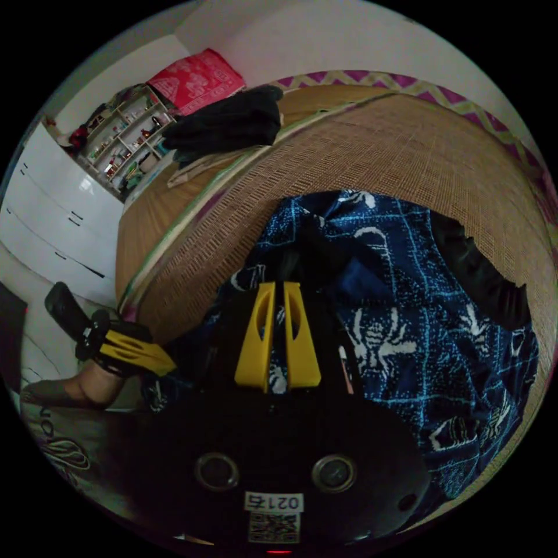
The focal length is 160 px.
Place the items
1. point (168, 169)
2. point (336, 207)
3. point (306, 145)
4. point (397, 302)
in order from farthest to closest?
point (168, 169), point (306, 145), point (336, 207), point (397, 302)

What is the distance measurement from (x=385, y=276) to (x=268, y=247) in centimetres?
14.8

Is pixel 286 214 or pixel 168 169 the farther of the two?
pixel 168 169

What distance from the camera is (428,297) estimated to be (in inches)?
5.07

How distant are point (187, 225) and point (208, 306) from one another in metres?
0.221

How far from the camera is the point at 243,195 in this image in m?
0.290

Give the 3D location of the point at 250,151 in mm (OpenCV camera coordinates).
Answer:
(-86, -363, 364)

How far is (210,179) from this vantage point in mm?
374

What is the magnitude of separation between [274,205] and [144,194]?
1.054 metres

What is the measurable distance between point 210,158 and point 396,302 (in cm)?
57.3

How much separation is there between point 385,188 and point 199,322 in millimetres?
345

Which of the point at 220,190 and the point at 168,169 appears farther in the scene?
the point at 168,169

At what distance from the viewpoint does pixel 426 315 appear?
0.124m

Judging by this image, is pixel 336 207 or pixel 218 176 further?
pixel 218 176

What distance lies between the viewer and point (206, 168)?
40.6 centimetres

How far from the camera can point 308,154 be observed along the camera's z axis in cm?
28.5

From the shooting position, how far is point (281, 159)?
304 mm

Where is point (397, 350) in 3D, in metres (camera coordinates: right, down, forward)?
(0.110, 0.063, 0.125)

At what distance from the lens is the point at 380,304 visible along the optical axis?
146 millimetres

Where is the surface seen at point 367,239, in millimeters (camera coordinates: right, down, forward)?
(102, -54, 177)

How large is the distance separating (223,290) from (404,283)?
212mm

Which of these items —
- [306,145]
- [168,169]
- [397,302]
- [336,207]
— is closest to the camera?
[397,302]

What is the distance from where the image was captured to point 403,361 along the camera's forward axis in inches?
4.68
